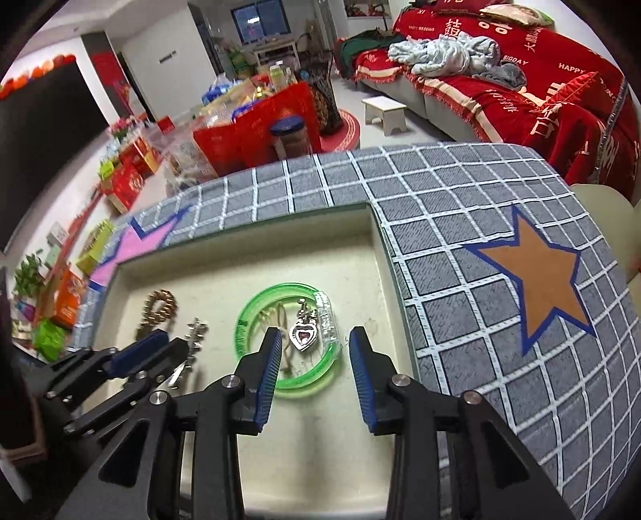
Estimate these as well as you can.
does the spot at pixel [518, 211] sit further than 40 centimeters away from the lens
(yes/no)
no
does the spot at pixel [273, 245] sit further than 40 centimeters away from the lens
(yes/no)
no
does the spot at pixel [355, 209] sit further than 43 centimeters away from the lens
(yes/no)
no
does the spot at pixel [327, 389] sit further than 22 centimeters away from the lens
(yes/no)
no
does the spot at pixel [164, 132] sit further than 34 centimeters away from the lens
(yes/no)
yes
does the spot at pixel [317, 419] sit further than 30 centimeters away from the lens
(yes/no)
no
